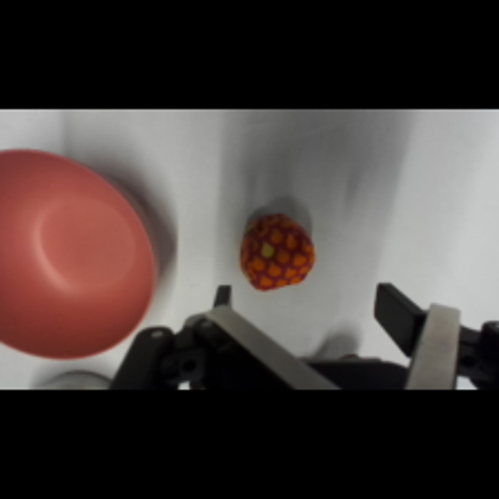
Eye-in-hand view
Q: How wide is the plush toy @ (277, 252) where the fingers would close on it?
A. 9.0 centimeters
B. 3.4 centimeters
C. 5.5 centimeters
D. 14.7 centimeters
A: C.
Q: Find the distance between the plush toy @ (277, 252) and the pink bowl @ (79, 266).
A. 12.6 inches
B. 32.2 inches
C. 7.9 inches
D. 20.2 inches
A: C.
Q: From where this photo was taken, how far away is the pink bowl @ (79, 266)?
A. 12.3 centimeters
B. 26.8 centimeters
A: B.
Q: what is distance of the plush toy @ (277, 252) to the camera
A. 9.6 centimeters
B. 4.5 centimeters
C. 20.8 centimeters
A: C.
